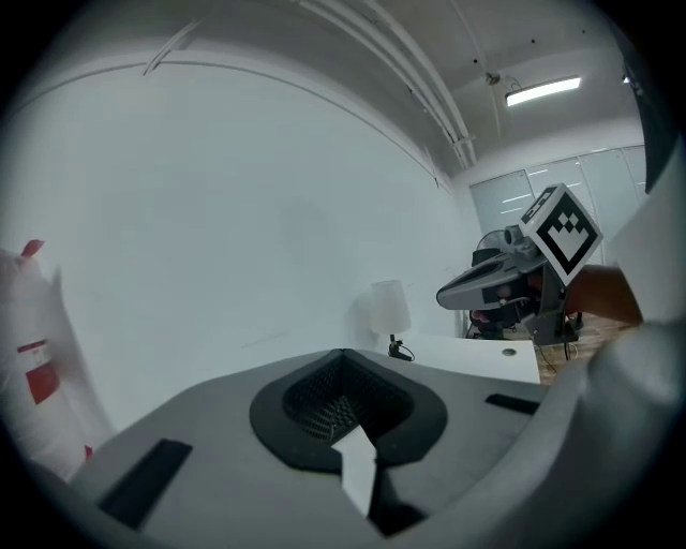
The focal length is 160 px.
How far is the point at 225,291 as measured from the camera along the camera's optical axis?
33.6cm

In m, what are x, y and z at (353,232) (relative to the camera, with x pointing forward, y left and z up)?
(0.627, -0.048, 0.163)

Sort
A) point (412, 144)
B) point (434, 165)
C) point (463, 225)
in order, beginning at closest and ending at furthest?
point (412, 144), point (434, 165), point (463, 225)

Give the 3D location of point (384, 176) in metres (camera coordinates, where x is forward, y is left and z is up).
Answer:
(0.846, -0.252, 0.566)

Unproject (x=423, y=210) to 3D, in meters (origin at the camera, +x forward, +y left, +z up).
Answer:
(1.166, -0.663, 0.501)

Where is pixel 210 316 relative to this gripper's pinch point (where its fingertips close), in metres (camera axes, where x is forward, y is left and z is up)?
(0.196, 0.307, -0.047)

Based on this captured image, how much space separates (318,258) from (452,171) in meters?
3.319

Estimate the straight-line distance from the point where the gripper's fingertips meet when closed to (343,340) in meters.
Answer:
0.464

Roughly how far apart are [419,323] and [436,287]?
404 millimetres

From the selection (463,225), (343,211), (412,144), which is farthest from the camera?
(463,225)

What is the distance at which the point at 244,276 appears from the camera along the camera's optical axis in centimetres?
36.9

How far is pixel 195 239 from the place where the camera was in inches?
11.80

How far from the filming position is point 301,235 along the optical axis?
485 millimetres

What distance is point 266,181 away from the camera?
423mm

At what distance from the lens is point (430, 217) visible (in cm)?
124.5

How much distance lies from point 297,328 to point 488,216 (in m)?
3.246

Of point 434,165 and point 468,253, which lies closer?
point 434,165

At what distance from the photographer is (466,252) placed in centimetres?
219.5

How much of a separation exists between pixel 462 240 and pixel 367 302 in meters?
2.324

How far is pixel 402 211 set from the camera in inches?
36.25

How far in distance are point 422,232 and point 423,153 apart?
1311mm

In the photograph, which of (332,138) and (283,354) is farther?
(332,138)

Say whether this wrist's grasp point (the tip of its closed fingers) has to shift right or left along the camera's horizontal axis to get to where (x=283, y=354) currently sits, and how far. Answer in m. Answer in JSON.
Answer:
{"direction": "left", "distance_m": 0.165}

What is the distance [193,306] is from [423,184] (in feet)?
5.702

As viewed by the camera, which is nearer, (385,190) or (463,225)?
(385,190)

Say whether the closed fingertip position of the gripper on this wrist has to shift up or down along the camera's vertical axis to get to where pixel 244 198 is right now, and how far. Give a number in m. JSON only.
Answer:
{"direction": "up", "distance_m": 0.257}

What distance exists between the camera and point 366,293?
635 mm
